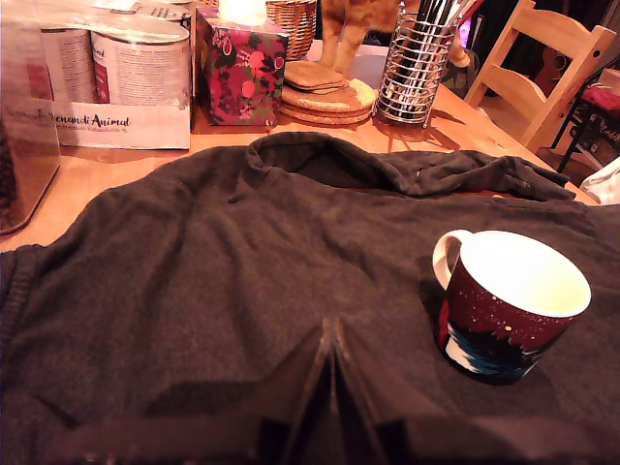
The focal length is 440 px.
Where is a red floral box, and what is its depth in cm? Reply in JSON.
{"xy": [242, 75], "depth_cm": 54.1}
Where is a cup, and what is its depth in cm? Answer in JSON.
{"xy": [509, 302], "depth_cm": 25.9}
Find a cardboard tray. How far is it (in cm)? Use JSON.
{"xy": [116, 128], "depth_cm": 47.8}
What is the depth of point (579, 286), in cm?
28.1
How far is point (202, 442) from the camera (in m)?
0.055
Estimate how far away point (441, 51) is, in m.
0.623
